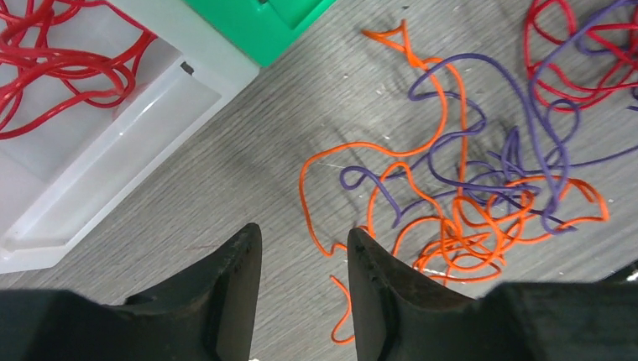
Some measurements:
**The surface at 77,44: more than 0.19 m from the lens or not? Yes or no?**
No.

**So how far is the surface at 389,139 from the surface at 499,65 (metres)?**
About 0.057 m.

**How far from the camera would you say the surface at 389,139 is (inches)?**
About 7.0 in.

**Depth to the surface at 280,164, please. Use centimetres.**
About 17.5 cm.

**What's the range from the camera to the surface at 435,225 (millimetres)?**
About 203 mm.

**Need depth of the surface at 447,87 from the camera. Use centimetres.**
About 17.0 cm.

